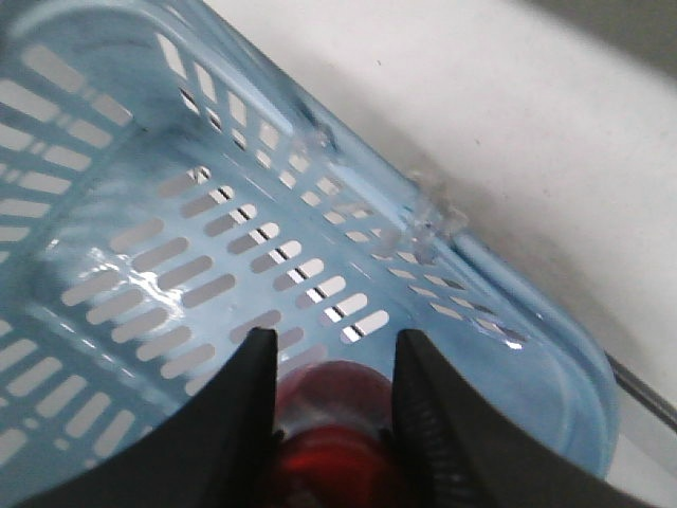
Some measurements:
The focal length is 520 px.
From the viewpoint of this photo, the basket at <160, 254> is 33.2 cm away.
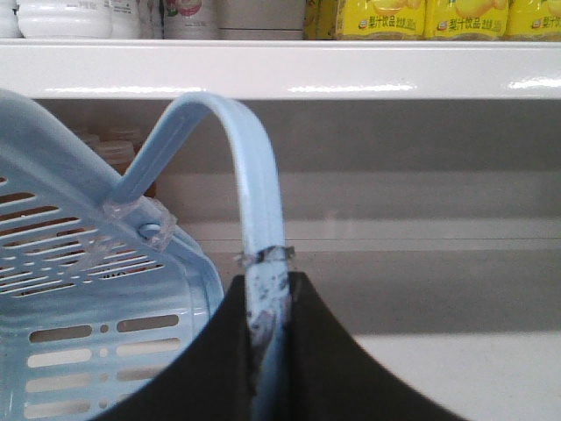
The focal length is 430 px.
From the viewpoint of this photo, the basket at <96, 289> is 28.9 cm away.
